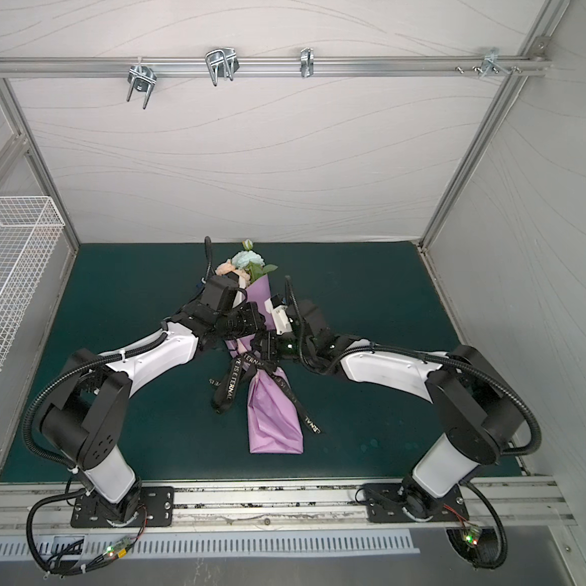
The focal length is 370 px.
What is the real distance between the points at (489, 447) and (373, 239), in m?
0.919
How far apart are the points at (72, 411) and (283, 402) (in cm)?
51.2
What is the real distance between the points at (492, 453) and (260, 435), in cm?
46.3
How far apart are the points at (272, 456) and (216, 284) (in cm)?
41.1
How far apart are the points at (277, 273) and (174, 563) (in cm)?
73.5
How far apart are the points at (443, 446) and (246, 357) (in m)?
0.444
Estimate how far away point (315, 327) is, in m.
0.706
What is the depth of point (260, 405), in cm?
86.2
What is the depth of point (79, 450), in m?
0.450
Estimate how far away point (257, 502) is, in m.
0.770
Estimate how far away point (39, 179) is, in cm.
103.7
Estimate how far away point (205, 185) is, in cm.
109.4
